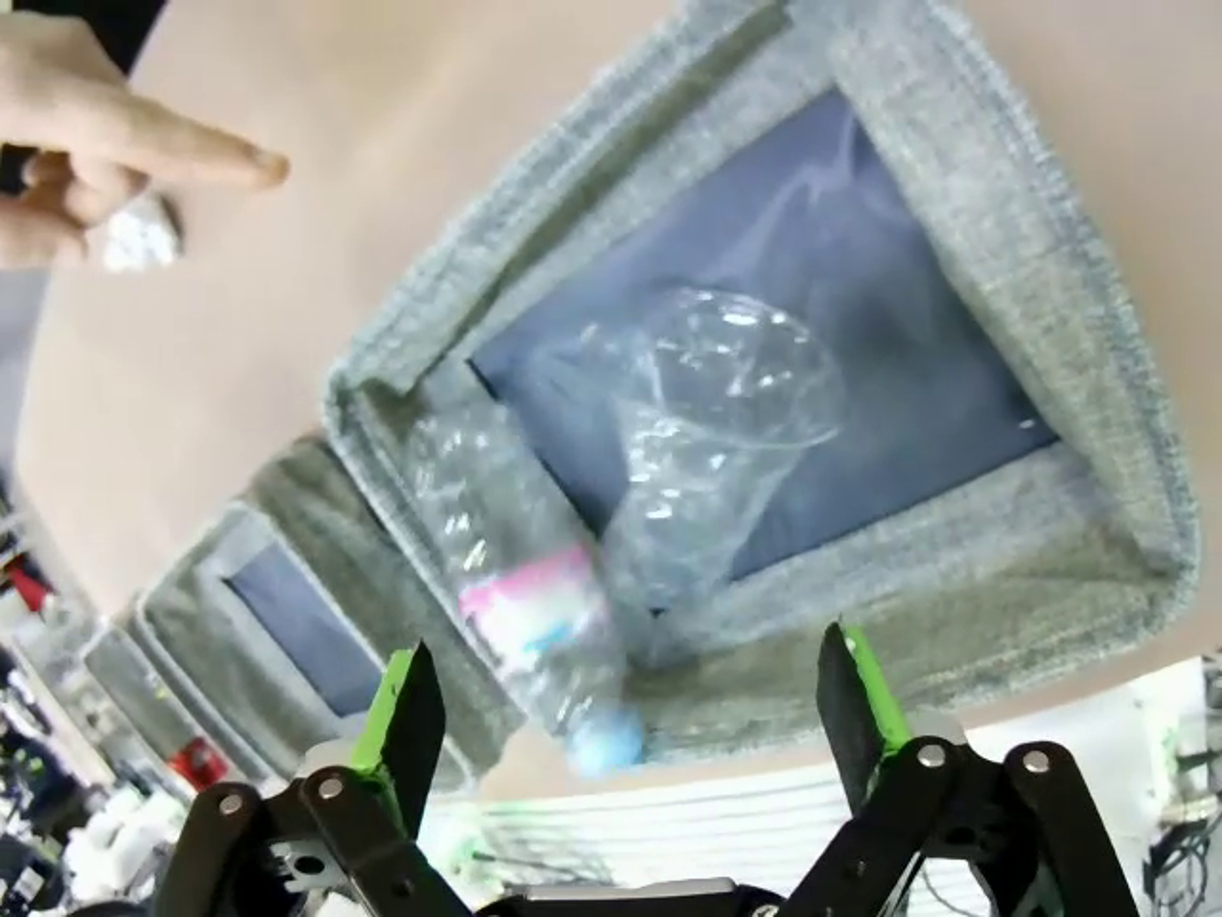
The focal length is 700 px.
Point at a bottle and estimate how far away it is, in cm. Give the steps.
Position in the image: (506, 535)
Edges: (459, 408), (590, 775)
Size in the image = sqrt((590 - 459)**2 + (775 - 408)**2) = 390 px
Actual size ~ 18.6 cm
Depth = focal length * actual size / size in the image = 700 * 18.6 / 390 = 33.4 cm
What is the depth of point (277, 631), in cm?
53.5
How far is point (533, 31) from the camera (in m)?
0.245
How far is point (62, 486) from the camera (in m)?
0.661
